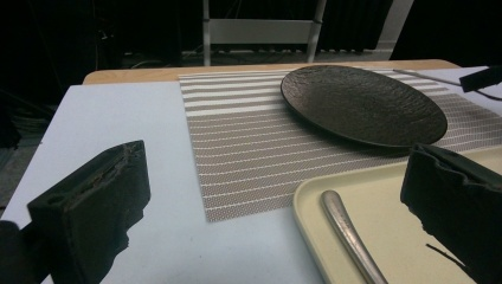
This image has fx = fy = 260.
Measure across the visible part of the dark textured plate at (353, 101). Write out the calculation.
Physical size ≈ 20.2 cm
Edge pixels: (281, 82), (445, 129)
Size in pixels = √((445 − 281)² + (129 − 82)²) = 171 px
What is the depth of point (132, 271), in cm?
16.5
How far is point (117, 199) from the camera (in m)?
0.07
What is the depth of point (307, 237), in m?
0.18
